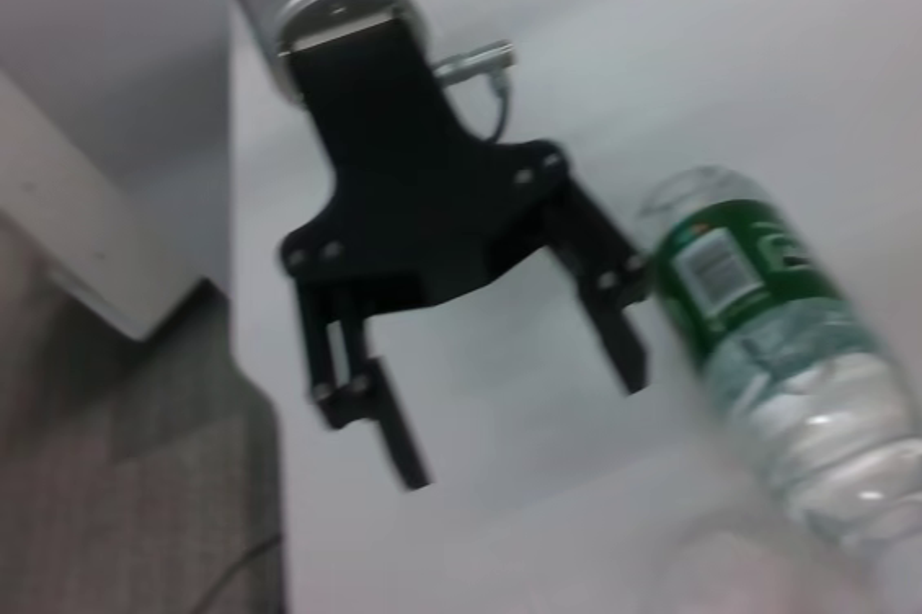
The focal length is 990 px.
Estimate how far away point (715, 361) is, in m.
0.33
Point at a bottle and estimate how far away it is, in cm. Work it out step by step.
Position in the image: (813, 397)
Edge pixels: (746, 451), (888, 354)
Size in pixels = √((888 − 746)² + (451 − 354)²) = 172 px
Physical size ≈ 5.4 cm
Depth = focal length × physical size ÷ size in pixels = 990 × 5.4 ÷ 172 = 31.1 cm
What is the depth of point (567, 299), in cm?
44.0
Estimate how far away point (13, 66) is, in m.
0.79
